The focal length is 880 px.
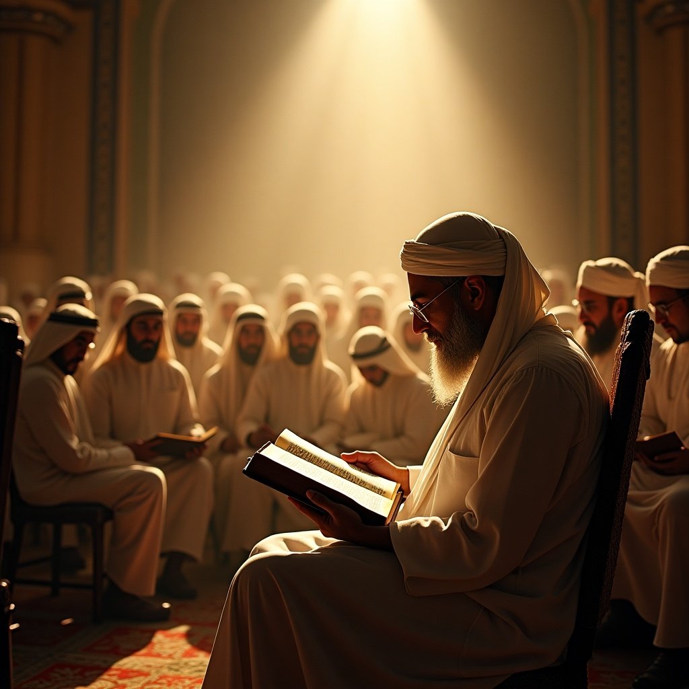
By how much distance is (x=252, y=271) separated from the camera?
1505 centimetres

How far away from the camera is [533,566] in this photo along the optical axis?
230 cm

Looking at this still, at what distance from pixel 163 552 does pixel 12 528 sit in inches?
55.0

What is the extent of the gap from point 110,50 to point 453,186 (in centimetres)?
593

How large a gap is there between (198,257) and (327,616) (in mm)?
12945

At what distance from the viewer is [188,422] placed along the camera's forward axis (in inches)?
238

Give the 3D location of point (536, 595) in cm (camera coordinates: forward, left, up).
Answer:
(227, -49, -64)

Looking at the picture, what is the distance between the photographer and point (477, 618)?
227 cm

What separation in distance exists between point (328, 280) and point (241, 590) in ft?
34.3

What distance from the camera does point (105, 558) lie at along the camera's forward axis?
584 cm

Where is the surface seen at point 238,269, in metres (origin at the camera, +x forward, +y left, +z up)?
(15.02, 1.80, 1.27)

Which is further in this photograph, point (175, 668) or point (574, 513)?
point (175, 668)

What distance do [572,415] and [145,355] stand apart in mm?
4022

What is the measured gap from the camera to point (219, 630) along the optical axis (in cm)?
231

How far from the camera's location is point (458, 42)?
1476 centimetres

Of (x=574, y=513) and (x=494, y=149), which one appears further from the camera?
(x=494, y=149)

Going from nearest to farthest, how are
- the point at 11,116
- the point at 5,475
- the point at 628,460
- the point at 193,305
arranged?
the point at 628,460
the point at 5,475
the point at 193,305
the point at 11,116

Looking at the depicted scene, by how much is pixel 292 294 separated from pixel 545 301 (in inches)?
318

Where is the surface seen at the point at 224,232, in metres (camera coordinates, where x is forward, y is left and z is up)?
(15.02, 2.04, 1.90)

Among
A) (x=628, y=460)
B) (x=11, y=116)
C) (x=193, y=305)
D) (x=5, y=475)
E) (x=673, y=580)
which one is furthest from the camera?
(x=11, y=116)

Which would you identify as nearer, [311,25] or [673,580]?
[673,580]

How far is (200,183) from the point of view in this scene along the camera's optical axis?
1489cm

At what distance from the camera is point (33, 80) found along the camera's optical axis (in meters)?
13.2
